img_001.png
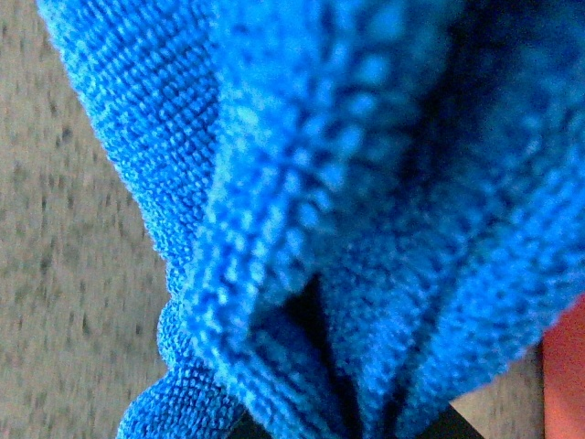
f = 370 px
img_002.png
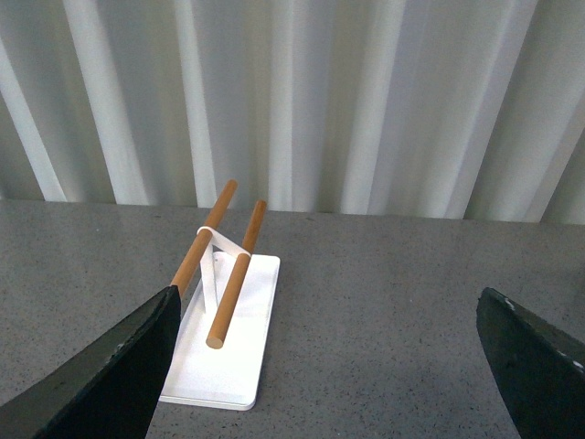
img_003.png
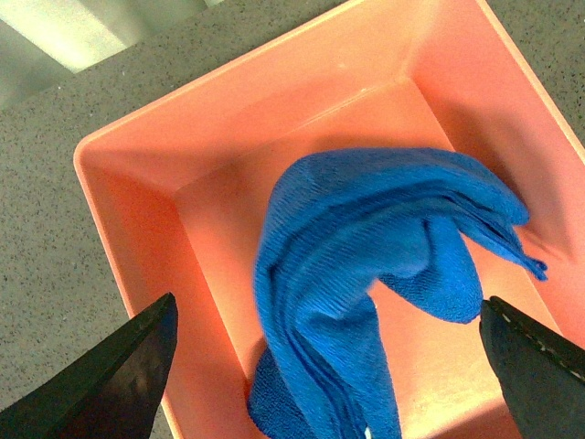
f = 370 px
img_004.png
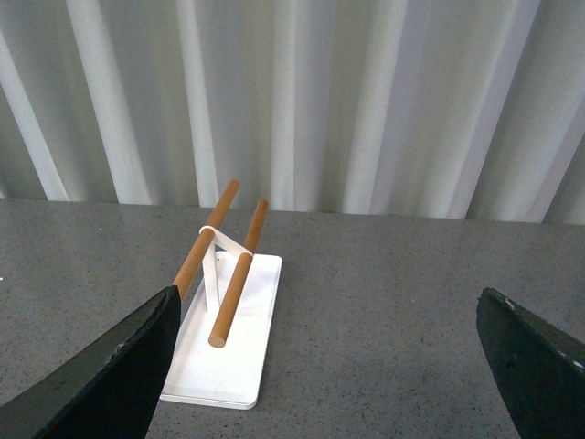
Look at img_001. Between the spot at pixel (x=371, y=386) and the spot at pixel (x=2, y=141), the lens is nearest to the spot at pixel (x=371, y=386).
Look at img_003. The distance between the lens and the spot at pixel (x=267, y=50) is 0.210 meters.
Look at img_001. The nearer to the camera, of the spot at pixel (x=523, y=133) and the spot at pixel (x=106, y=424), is the spot at pixel (x=523, y=133).
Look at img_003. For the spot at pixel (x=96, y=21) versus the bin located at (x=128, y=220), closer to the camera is the bin located at (x=128, y=220).
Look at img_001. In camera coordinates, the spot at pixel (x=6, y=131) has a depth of 0.097 meters.
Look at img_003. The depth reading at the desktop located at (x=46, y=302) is 0.309 meters.
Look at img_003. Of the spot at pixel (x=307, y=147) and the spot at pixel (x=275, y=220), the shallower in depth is the spot at pixel (x=275, y=220).
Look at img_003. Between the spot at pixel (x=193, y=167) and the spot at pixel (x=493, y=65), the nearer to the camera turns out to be the spot at pixel (x=493, y=65).
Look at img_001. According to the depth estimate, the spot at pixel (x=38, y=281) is 0.101 meters from the camera.
